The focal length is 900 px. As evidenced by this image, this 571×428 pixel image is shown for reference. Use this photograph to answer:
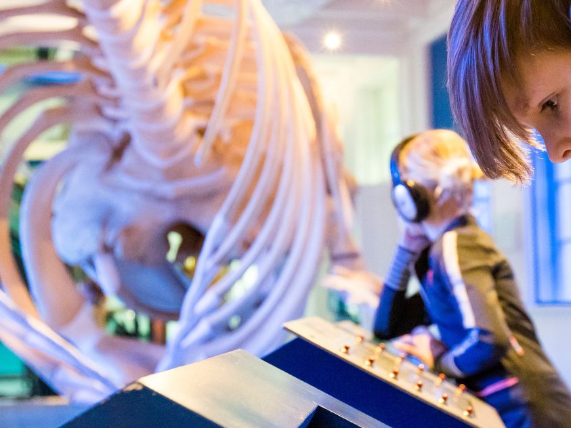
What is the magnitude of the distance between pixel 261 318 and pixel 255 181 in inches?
18.5

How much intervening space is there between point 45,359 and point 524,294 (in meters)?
4.43

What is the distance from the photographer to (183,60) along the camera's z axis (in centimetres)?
284

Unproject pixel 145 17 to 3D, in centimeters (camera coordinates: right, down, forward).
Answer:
(-39, -55, 255)

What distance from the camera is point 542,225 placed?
6.18 m

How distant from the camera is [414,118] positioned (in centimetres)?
773

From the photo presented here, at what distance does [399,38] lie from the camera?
312 inches

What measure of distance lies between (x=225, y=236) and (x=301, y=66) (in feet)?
2.17

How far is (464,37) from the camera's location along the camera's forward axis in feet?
2.46

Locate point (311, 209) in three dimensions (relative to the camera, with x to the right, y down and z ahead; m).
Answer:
(0.08, -0.01, 2.67)

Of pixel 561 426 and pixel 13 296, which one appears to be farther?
pixel 13 296

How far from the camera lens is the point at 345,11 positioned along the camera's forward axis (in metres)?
7.16

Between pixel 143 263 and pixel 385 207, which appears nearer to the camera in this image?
pixel 143 263

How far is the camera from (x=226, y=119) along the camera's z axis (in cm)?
291

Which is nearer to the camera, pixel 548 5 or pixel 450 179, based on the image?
pixel 548 5

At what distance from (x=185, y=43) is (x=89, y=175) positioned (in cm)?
60

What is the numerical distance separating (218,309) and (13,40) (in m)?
0.97

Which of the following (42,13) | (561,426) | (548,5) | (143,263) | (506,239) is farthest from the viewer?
(506,239)

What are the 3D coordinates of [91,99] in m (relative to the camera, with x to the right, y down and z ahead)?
(-0.59, -0.35, 2.83)

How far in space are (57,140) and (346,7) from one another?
2.69 metres

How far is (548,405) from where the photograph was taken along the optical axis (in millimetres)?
1732

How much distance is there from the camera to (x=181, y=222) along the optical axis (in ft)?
10.2

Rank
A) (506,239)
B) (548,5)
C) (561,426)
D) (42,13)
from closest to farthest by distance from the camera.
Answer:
(548,5) < (561,426) < (42,13) < (506,239)
